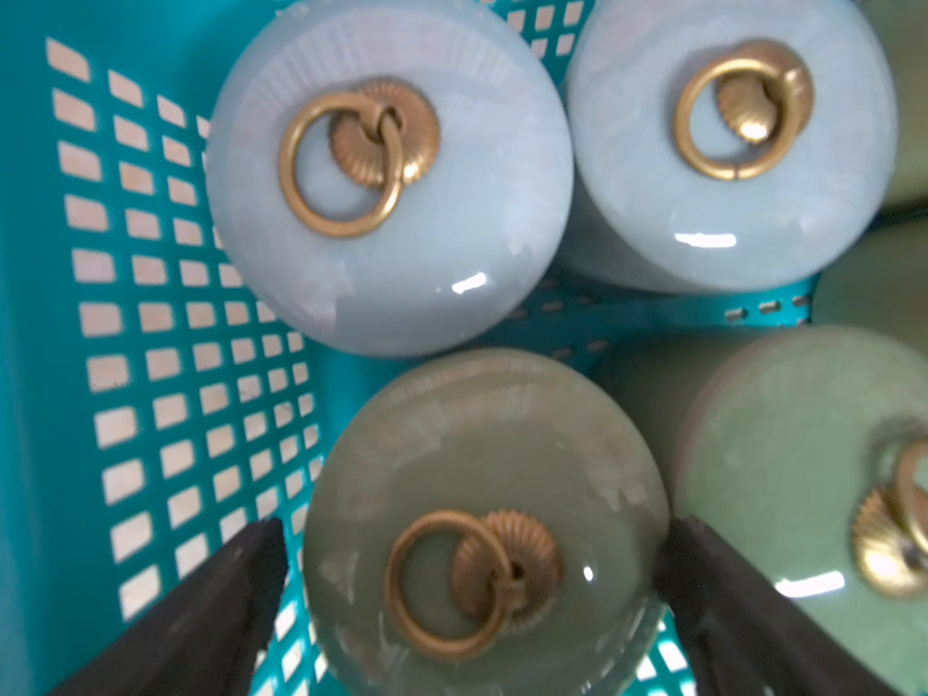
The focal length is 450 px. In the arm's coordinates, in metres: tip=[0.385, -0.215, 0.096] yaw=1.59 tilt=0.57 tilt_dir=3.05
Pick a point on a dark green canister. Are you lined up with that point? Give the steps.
Dark green canister: at (481, 519)
Going straight down, the gripper lands at: (469, 544)
Error right in the picture ~ 0.001 m
Error up in the picture ~ 0.009 m
Picture right, in the arm's axes = (cos(yaw), sin(yaw)) = (cos(1.59), sin(1.59)) = (-0.019, 1.000)
Picture up, in the arm's axes = (-sin(yaw), cos(yaw)) = (-1.000, -0.019)
Move = error right * picture right + error up * picture up = 0.001 * (-0.019, 1.000) + 0.009 * (-1.000, -0.019) = (-0.009, 0.001) m
Goal = tip + move = (0.385, -0.215) + (-0.009, 0.001) = (0.376, -0.214) m
Length of the move = sqrt((-0.009)**2 + 0.001**2) = 0.009 m
Lined up (within 0.02 m)? 0.009 < 0.02, so yes
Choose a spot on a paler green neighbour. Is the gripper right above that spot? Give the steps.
Paler green neighbour: at (843, 505)
Going straight down, the gripper lands at: (469, 544)
Error right in the picture ~ 0.080 m
Error up in the picture ~ 0.006 m
Picture right, in the arm's axes = (cos(yaw), sin(yaw)) = (cos(1.59), sin(1.59)) = (-0.019, 1.000)
Picture up, in the arm's axes = (-sin(yaw), cos(yaw)) = (-1.000, -0.019)
Move = error right * picture right + error up * picture up = 0.080 * (-0.019, 1.000) + 0.006 * (-1.000, -0.019) = (-0.008, 0.080) m
Goal = tip + move = (0.385, -0.215) + (-0.008, 0.080) = (0.377, -0.135) m
Length of the move = sqrt((-0.008)**2 + 0.080**2) = 0.080 m
Lined up (within 0.02 m)? 0.080 >= 0.02, so no
